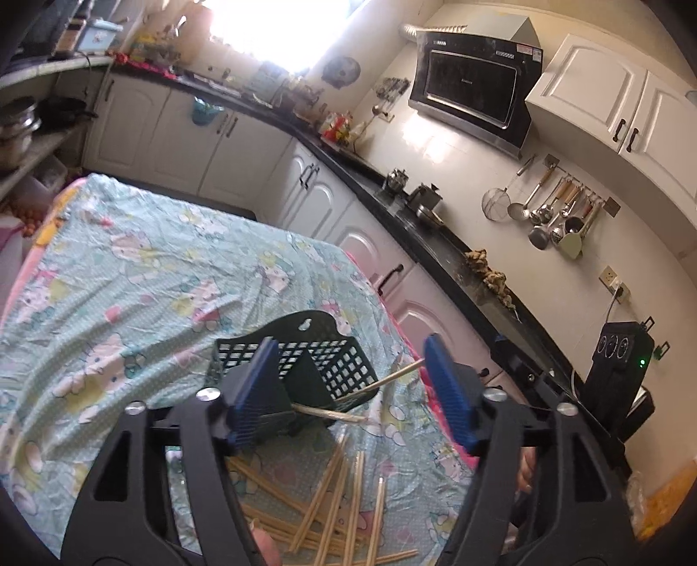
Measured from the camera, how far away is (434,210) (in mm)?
1354

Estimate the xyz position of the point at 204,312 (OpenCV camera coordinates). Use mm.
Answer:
(-207, 50, 347)

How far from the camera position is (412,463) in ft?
1.131

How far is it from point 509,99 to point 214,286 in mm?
1365

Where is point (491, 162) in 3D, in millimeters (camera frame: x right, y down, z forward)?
(721, -579, 1123)

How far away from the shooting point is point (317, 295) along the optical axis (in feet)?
1.832

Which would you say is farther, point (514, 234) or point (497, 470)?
point (514, 234)

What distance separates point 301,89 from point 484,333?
1982mm

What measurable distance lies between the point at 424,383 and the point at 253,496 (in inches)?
16.82

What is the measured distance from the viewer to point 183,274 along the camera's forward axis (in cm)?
37.4

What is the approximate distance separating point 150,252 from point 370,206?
71.1 cm

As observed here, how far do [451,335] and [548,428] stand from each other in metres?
0.626

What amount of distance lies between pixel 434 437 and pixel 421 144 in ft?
5.110

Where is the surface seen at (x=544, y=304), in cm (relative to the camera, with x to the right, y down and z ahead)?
(82.0, 11.3, 90.1)

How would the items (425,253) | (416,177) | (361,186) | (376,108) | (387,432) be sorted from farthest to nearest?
(376,108), (416,177), (361,186), (425,253), (387,432)

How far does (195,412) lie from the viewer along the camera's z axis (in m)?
0.067

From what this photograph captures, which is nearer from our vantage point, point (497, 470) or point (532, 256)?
point (497, 470)

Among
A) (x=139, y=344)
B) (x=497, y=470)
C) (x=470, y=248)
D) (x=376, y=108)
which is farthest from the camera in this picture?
(x=376, y=108)

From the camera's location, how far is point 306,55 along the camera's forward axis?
4.955 feet

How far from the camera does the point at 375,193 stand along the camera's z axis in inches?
39.36

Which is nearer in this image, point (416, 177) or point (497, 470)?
point (497, 470)

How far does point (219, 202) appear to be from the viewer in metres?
1.543

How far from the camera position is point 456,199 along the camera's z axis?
1262mm
